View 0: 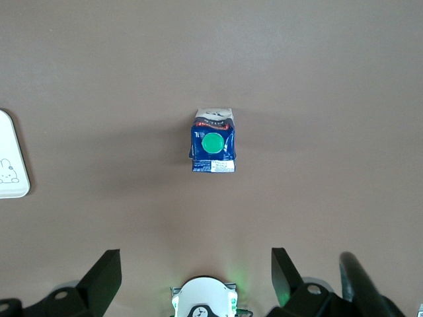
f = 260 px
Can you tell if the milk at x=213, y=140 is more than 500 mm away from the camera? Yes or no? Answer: no
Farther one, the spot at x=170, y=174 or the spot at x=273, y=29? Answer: the spot at x=170, y=174
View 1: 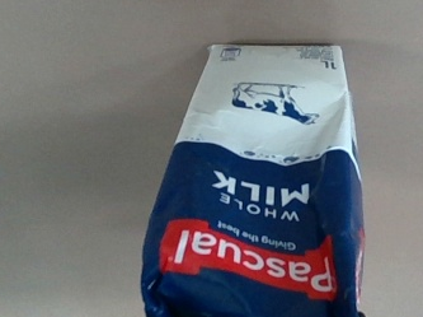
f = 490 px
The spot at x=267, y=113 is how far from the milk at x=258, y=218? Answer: 67 mm
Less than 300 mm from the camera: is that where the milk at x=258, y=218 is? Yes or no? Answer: yes
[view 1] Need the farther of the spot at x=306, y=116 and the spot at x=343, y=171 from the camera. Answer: the spot at x=306, y=116
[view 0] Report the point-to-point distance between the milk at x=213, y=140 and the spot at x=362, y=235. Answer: 539 mm
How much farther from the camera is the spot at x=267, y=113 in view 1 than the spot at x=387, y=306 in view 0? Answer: 116 mm
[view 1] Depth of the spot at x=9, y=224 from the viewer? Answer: 378 mm
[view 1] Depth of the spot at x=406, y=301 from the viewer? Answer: 364 mm
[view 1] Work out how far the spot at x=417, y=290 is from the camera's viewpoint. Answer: 358 mm
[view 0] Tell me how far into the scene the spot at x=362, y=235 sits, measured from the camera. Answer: 675 mm
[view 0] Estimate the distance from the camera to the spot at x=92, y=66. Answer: 550 mm
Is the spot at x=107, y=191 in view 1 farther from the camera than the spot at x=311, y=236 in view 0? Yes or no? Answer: no
